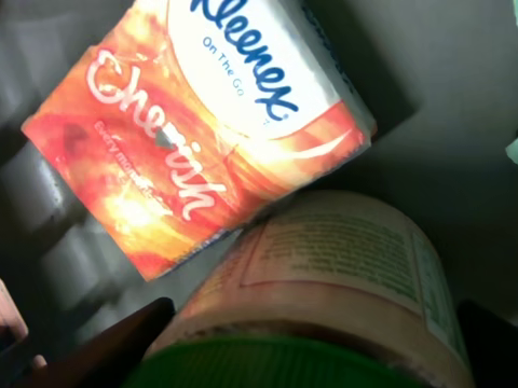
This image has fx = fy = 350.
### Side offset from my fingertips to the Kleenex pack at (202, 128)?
left: 2.3 centimeters

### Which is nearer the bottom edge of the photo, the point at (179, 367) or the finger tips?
the point at (179, 367)

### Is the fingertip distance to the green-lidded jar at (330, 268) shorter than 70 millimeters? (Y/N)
Y

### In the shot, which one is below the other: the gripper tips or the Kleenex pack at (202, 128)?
the gripper tips

